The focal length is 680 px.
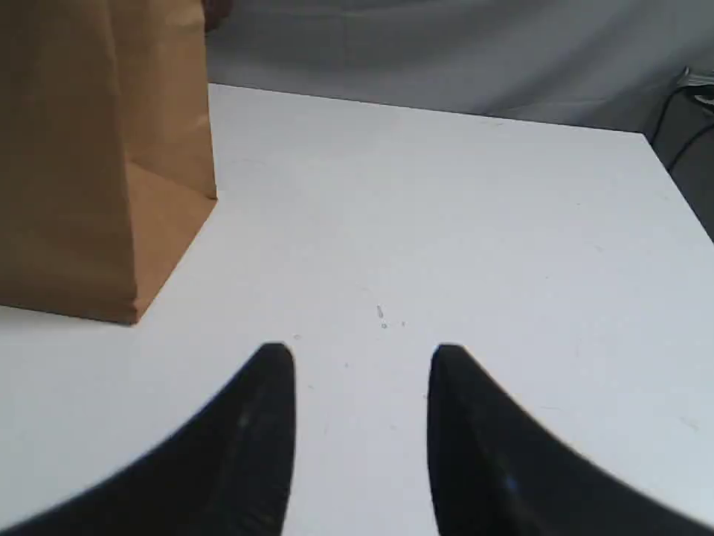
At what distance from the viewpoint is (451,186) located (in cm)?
50.9

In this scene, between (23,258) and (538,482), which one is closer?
(538,482)

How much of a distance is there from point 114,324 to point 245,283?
2.91 inches

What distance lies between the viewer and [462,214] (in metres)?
0.478

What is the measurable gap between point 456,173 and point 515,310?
16.6 centimetres

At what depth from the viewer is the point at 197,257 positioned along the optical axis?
0.406 metres

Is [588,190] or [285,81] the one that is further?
[285,81]

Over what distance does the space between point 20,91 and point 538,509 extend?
0.976 feet

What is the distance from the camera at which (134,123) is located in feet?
1.117

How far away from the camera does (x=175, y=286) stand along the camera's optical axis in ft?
1.252

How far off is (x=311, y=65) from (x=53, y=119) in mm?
807

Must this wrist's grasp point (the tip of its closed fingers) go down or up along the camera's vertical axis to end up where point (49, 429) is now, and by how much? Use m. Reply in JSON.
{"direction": "down", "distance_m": 0.046}

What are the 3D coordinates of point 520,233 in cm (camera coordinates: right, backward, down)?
(11.2, -46.3, -2.4)

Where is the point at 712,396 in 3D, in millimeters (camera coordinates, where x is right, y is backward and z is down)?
(183, -353, 66)

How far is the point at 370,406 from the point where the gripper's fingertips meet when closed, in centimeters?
20.7

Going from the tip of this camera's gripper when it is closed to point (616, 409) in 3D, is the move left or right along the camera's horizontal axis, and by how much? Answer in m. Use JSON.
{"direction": "right", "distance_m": 0.126}

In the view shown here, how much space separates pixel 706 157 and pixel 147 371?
923 millimetres

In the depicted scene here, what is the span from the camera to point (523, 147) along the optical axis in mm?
579

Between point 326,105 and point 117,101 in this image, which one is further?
point 326,105

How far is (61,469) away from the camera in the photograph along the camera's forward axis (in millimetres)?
282

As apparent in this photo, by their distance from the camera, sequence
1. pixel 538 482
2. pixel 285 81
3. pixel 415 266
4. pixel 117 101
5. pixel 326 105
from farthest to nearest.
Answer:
pixel 285 81 → pixel 326 105 → pixel 415 266 → pixel 117 101 → pixel 538 482

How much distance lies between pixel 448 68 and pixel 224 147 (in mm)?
637

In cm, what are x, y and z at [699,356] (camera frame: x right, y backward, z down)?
(18.9, -37.8, 4.9)

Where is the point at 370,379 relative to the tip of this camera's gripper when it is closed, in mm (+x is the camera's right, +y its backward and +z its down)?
(5, -215, 32)

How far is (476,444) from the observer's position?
8.5 centimetres

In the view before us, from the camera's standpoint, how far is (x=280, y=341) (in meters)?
0.353

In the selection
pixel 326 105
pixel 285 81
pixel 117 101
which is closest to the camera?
pixel 117 101
